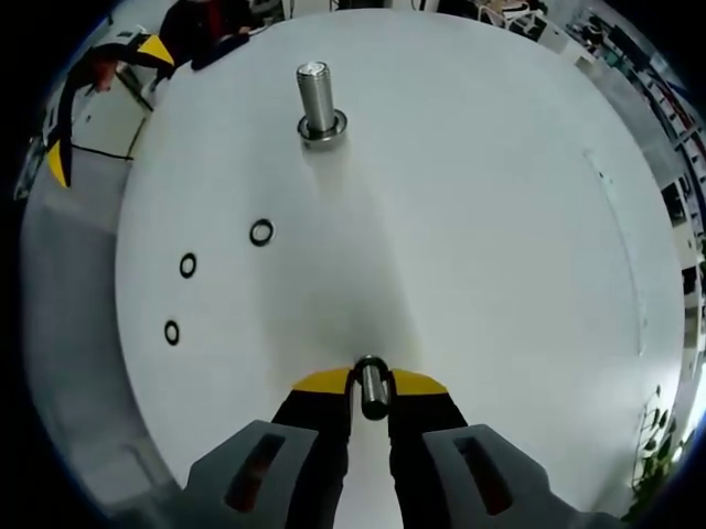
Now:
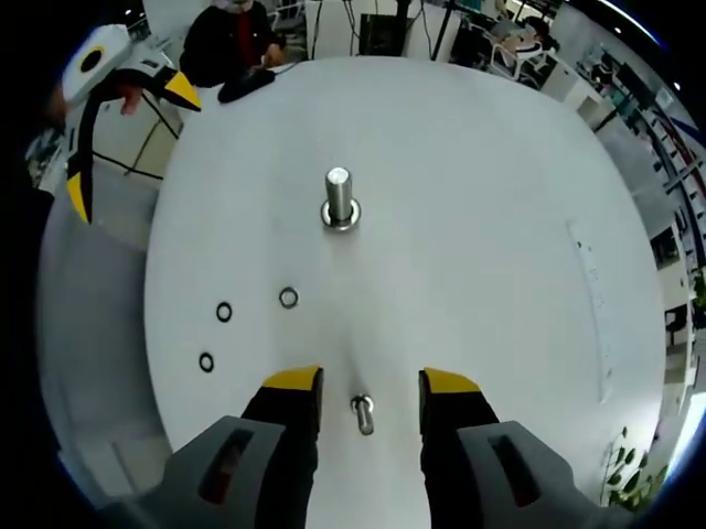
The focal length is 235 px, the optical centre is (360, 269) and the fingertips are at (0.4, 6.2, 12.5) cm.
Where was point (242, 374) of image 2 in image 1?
[212, 343]
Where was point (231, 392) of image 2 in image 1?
[202, 368]
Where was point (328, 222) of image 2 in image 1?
[307, 135]
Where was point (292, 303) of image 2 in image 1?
[266, 239]
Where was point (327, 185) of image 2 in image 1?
[298, 82]
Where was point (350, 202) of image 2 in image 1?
[332, 109]
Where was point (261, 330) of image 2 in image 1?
[231, 279]
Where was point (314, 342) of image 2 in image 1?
[297, 287]
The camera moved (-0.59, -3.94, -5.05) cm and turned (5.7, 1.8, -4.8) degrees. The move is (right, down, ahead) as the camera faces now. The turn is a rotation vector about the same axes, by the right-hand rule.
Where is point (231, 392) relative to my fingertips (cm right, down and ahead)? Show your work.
Same point in image 1: (202, 368)
Lens distortion: too large to triangulate
Estimated depth ≈ 16.6 cm
Right of the camera ≈ -11.7 cm
Down from the camera ≈ 11.1 cm
From the fingertips = (right, down, depth) - fingertips = (-11.7, 11.1, 16.6) - (0.4, 6.2, 12.5) = (-12.1, 4.9, 4.1) cm
Would the fingertips close on that exact spot? no
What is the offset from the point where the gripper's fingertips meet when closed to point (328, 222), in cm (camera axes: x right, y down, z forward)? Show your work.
Same point in image 1: (307, 135)
Lens distortion: too large to triangulate
Estimated depth ≈ 19.9 cm
Right of the camera ≈ -2.8 cm
Down from the camera ≈ -4.1 cm
From the fingertips = (right, down, depth) - fingertips = (-2.8, -4.1, 19.9) - (0.4, 6.2, 12.5) = (-3.2, -10.3, 7.4) cm
Would the fingertips close on that exact spot? no
